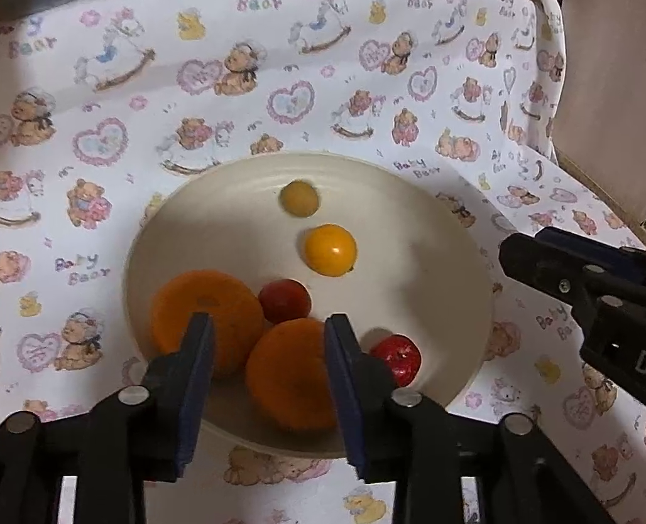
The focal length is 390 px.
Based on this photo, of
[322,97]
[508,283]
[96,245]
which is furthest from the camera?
[322,97]

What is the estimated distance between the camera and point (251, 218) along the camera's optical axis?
9.36 inches

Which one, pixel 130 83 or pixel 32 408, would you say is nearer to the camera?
pixel 32 408

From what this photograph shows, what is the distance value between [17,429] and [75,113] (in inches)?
7.50

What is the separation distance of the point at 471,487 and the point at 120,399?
166 mm

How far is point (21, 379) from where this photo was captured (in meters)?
0.15

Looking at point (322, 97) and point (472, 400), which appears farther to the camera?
point (322, 97)

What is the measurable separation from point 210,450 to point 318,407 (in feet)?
0.20

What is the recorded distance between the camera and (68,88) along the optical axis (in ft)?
0.53

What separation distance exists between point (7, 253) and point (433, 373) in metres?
0.27

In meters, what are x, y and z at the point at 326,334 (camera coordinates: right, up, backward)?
(0.001, -0.022, -0.117)

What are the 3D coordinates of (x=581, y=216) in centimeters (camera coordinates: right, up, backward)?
(25.7, 3.6, -31.7)

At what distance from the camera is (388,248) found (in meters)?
0.24

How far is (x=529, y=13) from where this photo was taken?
305 millimetres

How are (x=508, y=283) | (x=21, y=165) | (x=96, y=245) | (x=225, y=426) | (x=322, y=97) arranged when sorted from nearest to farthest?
(x=225, y=426), (x=21, y=165), (x=96, y=245), (x=508, y=283), (x=322, y=97)

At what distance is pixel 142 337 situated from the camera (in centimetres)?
15.8

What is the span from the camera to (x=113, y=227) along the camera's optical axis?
0.23 m

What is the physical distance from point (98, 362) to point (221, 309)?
3.21 inches

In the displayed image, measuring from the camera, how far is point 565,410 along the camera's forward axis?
18.3 cm

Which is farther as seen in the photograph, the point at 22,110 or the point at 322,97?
the point at 322,97

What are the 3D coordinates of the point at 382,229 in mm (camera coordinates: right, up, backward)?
(38, 20, -247)

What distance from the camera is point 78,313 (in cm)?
18.6

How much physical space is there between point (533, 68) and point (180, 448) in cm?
47.2
